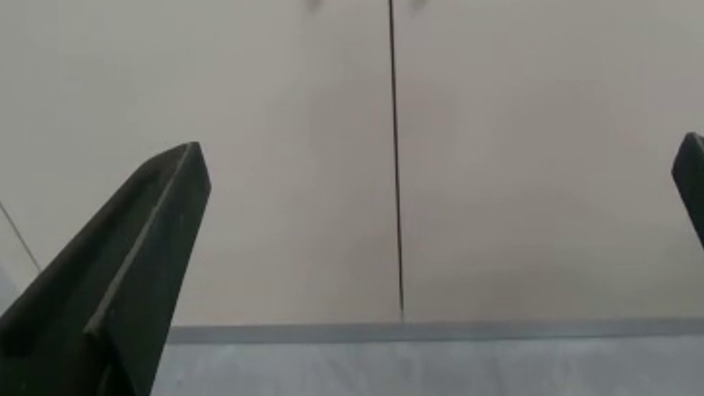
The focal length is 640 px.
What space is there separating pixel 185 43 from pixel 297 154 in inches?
4.75

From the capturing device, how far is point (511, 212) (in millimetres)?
549

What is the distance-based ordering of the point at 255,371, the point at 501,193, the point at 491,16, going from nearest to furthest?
the point at 491,16 < the point at 501,193 < the point at 255,371

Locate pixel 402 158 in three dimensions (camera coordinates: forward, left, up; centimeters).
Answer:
(51.3, -4.1, 3.2)

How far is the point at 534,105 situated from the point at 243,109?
8.69 inches

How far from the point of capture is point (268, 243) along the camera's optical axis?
58.7 cm

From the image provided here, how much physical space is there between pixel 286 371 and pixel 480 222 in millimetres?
344

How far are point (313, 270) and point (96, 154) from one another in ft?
0.705

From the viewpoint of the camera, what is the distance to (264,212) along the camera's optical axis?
0.560 metres

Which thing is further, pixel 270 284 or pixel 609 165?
pixel 270 284

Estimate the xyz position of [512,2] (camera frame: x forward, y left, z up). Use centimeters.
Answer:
(42.0, -10.8, 13.1)

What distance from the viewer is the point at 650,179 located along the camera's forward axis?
522mm

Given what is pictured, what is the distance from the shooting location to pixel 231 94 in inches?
18.93

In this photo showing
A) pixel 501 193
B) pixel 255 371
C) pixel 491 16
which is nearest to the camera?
pixel 491 16

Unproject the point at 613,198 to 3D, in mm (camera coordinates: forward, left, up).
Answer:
(536, -226, -1)

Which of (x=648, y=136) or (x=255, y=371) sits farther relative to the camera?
(x=255, y=371)

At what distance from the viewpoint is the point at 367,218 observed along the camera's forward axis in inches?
22.06

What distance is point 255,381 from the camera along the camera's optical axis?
2.541ft

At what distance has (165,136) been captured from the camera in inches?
20.06

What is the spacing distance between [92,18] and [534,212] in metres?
0.377

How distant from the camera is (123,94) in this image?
48.6cm

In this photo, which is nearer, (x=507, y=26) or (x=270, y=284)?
(x=507, y=26)

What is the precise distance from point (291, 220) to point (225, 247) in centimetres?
7.3
